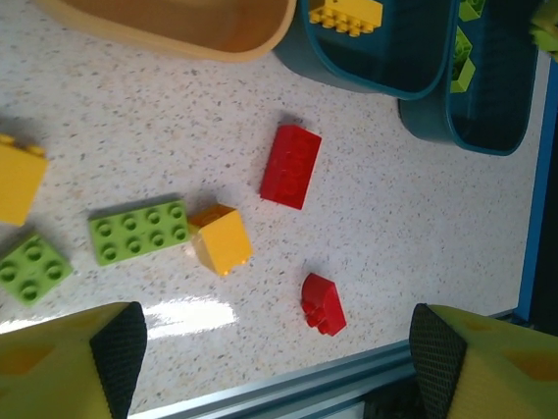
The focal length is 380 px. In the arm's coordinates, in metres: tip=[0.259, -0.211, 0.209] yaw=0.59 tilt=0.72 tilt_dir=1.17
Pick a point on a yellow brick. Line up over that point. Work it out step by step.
Yellow brick: pixel (5, 173)
Going straight down, the gripper lands at: (106, 210)
Gap right in the image ≈ -0.053 m
Gap up in the image ≈ 0.030 m
Image right, in the arm's axes = (cos(yaw), sin(yaw)) = (cos(0.59), sin(0.59)) = (0.831, 0.556)
Image up, in the arm's axes = (-sin(yaw), cos(yaw)) = (-0.556, 0.831)
Move = gap right * image right + gap up * image up = -0.053 * (0.831, 0.556) + 0.030 * (-0.556, 0.831) = (-0.061, -0.005) m
New position = tip + move = (0.259, -0.211) + (-0.061, -0.005) = (0.198, -0.216) m
Length of the move = sqrt((-0.061)^2 + (-0.005)^2) = 0.061 m
Lined up before the move (within 0.02 m)? 0.061 >= 0.02, so no
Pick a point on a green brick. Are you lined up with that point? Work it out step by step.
Green brick: pixel (127, 235)
Going straight down, the gripper lands at: (106, 210)
Gap right in the image ≈ 0.011 m
Gap up in the image ≈ -0.016 m
Image right, in the arm's axes = (cos(yaw), sin(yaw)) = (cos(0.59), sin(0.59)) = (0.831, 0.556)
Image up, in the arm's axes = (-sin(yaw), cos(yaw)) = (-0.556, 0.831)
Move = gap right * image right + gap up * image up = 0.011 * (0.831, 0.556) + (-0.016) * (-0.556, 0.831) = (0.018, -0.007) m
New position = tip + move = (0.259, -0.211) + (0.018, -0.007) = (0.277, -0.218) m
Length of the move = sqrt(0.018^2 + (-0.007)^2) = 0.019 m
Lined up (within 0.02 m)? 0.019 < 0.02, so yes
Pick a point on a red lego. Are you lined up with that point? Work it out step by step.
Red lego: pixel (295, 146)
Going straight down, the gripper lands at: (106, 210)
Gap right in the image ≈ 0.140 m
Gap up in the image ≈ 0.041 m
Image right, in the arm's axes = (cos(yaw), sin(yaw)) = (cos(0.59), sin(0.59)) = (0.831, 0.556)
Image up, in the arm's axes = (-sin(yaw), cos(yaw)) = (-0.556, 0.831)
Move = gap right * image right + gap up * image up = 0.140 * (0.831, 0.556) + 0.041 * (-0.556, 0.831) = (0.094, 0.112) m
New position = tip + move = (0.259, -0.211) + (0.094, 0.112) = (0.353, -0.099) m
Length of the move = sqrt(0.094^2 + 0.112^2) = 0.146 m
Lined up (within 0.02 m)? 0.146 >= 0.02, so no
